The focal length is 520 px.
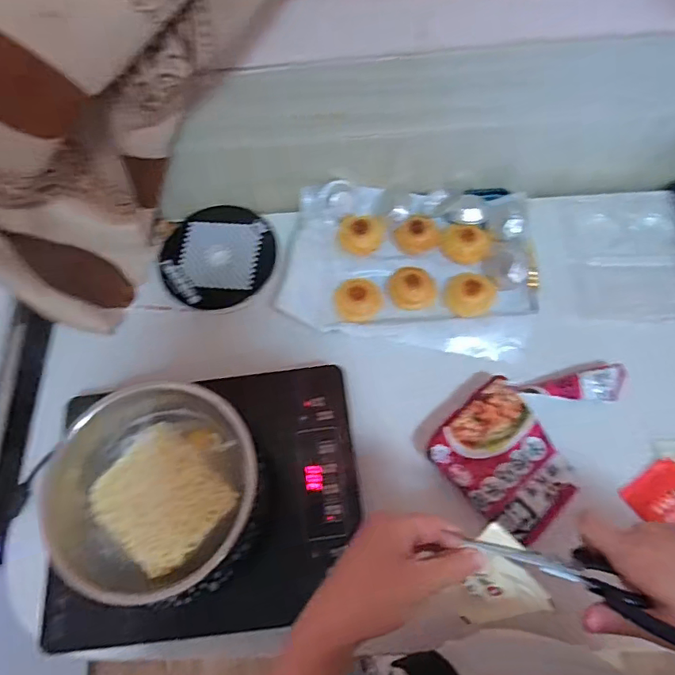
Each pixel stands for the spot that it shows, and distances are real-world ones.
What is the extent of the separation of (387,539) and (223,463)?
259 mm

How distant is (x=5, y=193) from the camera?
63.9cm

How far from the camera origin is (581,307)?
0.731 m

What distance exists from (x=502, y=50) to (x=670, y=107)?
9.08 inches

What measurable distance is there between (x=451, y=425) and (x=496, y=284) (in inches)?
8.54

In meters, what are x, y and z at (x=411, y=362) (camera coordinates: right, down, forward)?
(0.096, 0.032, 0.672)

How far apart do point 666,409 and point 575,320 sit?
0.159 m

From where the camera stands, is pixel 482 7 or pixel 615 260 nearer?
pixel 482 7

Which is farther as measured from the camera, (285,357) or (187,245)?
(187,245)

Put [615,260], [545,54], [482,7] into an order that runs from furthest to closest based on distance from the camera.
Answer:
[615,260]
[545,54]
[482,7]

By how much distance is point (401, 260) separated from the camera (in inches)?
29.57

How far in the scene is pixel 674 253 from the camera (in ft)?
2.351

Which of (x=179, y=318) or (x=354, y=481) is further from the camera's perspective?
(x=179, y=318)

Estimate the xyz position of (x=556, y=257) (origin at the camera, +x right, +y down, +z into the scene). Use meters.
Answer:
(0.313, -0.115, 0.741)

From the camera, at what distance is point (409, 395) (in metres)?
0.664

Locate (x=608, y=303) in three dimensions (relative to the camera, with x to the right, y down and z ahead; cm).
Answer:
(37.4, -4.8, 71.6)

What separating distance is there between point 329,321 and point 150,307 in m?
0.262

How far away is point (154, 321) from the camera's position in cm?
73.6

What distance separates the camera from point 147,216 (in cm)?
73.1

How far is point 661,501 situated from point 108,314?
0.749 m

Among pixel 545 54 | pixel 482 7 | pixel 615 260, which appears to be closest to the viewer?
pixel 482 7

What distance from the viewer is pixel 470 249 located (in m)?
0.739

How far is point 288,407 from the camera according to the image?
667mm
